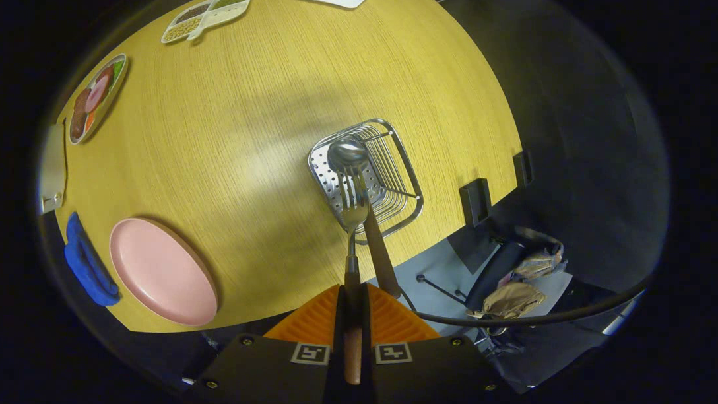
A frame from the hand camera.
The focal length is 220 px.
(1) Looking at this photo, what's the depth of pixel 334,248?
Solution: About 28.5 cm
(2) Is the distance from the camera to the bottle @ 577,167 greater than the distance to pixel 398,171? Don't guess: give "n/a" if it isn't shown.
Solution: n/a
